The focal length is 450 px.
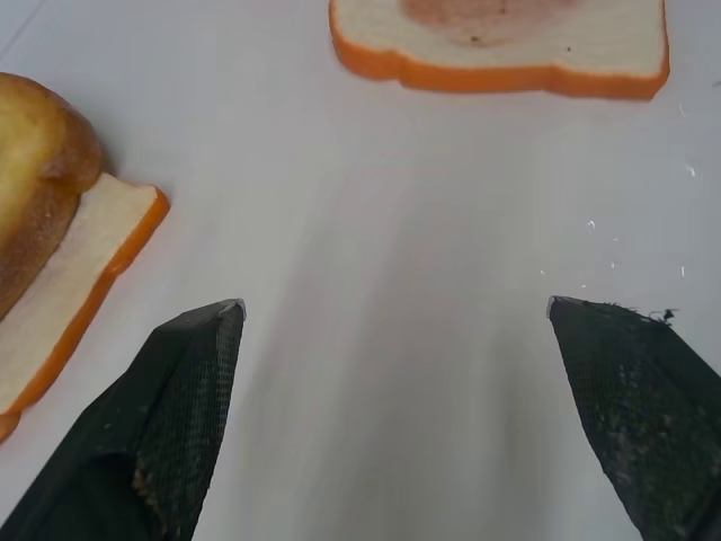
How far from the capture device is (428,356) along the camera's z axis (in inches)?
5.95

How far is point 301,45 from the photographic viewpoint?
20.9 cm

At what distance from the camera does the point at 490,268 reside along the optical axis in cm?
15.7

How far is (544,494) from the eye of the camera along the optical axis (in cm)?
12.8

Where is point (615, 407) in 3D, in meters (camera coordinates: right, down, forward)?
(0.044, 0.023, 0.076)

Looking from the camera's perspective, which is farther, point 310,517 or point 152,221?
point 152,221

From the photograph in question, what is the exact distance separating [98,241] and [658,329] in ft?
0.62

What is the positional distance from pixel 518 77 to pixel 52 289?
0.667 ft

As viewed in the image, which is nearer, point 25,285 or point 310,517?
point 310,517

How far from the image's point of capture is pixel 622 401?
7.4 centimetres

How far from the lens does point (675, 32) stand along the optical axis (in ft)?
0.58

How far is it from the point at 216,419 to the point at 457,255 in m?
0.10

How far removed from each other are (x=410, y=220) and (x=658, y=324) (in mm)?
105

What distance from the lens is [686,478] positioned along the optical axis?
60 mm

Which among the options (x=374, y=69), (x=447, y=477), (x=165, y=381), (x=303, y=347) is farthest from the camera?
(x=374, y=69)

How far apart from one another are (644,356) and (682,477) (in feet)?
0.06

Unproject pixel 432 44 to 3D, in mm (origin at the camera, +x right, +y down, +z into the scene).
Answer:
(30, -97, 184)

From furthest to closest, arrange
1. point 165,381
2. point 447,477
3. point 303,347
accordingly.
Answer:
point 303,347 → point 447,477 → point 165,381

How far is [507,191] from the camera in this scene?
0.548 ft

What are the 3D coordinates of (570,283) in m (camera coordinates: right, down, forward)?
(0.071, 0.002, 0.150)

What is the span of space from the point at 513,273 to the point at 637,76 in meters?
0.09

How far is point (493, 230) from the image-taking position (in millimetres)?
162

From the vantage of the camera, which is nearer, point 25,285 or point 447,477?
point 447,477
